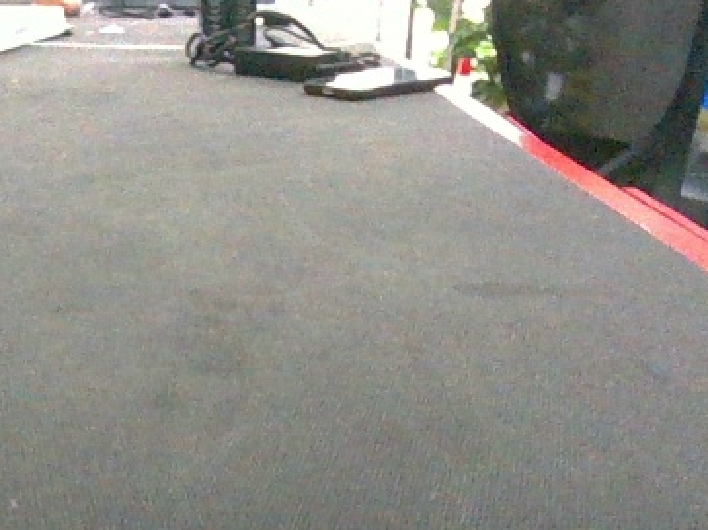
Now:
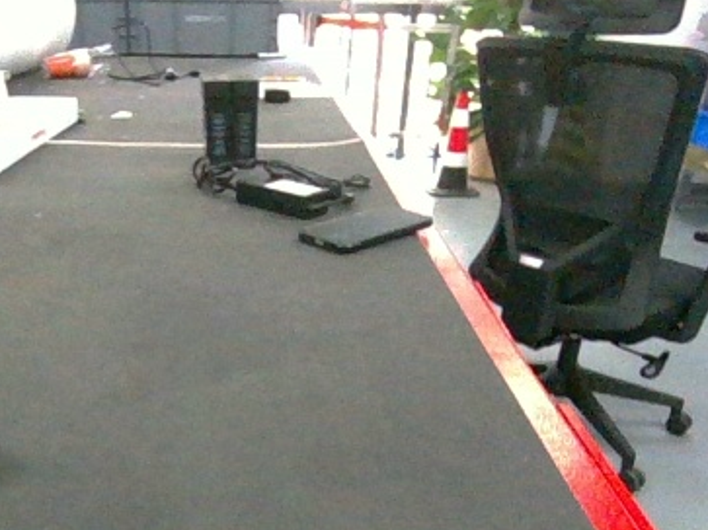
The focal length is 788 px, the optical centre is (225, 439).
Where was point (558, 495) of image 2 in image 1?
[643, 242]
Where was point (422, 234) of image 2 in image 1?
[442, 90]
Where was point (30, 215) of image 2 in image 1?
[5, 80]
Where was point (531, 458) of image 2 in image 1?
[601, 221]
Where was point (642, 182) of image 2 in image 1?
[670, 89]
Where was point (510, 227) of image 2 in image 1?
hidden
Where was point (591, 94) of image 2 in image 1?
out of view
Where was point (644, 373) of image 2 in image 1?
hidden
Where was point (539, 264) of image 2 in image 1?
hidden
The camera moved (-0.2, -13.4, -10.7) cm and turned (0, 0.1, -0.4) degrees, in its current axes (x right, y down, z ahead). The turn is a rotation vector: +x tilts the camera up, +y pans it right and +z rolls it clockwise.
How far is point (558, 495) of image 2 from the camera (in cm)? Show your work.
Same point in image 1: (643, 242)
Lens distortion: small
Corrected for the turn = (643, 242) rotated by (0, -0.1, 0.4) degrees = (643, 245)
Disparity in y = 245 − 495 = -250 px
Pixels from centre = 245 − 439 = -194 px
Depth = (focal length × move down − pixels from centre × move ahead) / disparity = (788 × (-13.4) − (-194) × (-10.7)) / (-250) = (-10559.2 − 2075.8) / (-250) = -12635 / (-250) = 50.5 cm
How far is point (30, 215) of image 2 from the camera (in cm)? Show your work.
Same point in image 1: (5, 80)
Lens distortion: small
Corrected for the turn = (5, 80) rotated by (0, -0.1, 0.4) degrees = (6, 78)
Disparity in y = 78 − 215 = -137 px
Pixels from centre = 78 − 439 = -361 px
Depth = (focal length × move down − pixels from centre × move ahead) / disparity = (788 × (-13.4) − (-361) × (-10.7)) / (-137) = (-10559.2 − 3862.7) / (-137) = -14421.9 / (-137) = 105.3 cm
